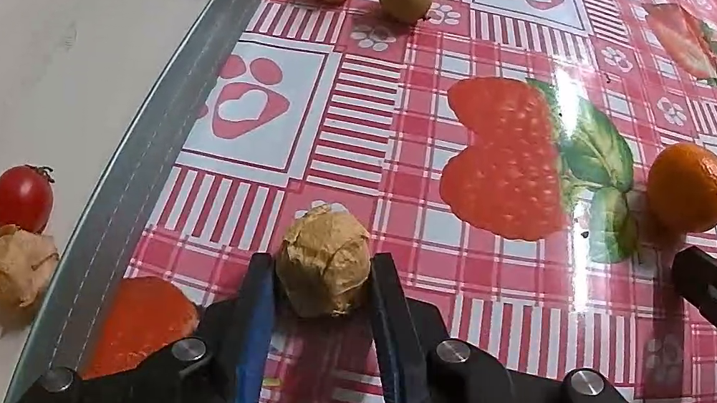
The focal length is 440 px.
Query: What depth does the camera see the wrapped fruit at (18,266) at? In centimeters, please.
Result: 10.2 centimeters
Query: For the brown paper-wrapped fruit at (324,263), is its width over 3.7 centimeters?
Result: No
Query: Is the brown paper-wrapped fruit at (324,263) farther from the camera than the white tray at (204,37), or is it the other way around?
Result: The white tray
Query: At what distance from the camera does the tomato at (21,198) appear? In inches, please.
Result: 4.6 inches
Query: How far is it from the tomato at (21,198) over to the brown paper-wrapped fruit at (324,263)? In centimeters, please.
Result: 9.8 centimeters
